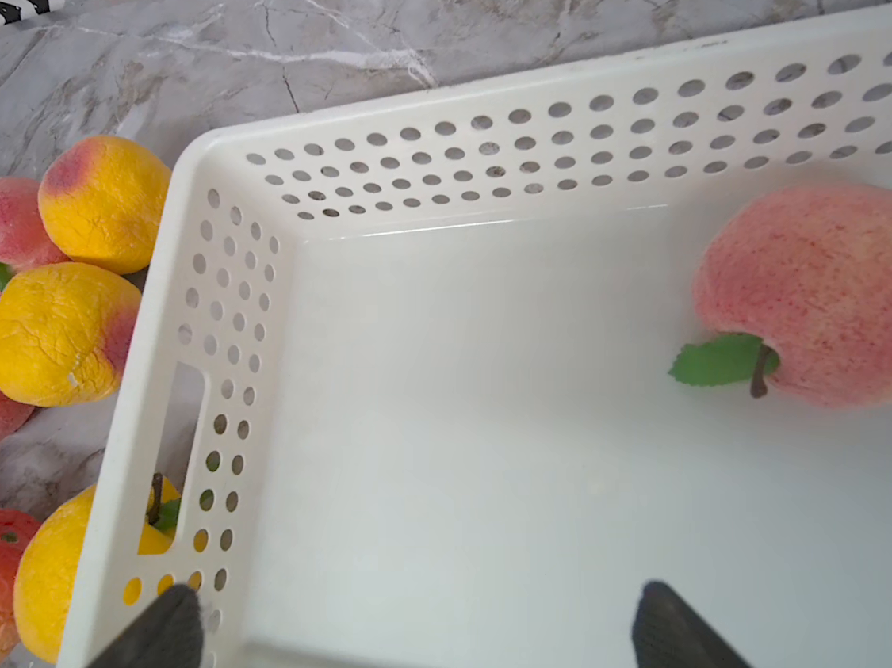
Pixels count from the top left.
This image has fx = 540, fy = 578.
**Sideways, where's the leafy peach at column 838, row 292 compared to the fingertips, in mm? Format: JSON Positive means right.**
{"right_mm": 118}

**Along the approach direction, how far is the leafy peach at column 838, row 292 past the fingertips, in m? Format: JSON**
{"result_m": 0.076}

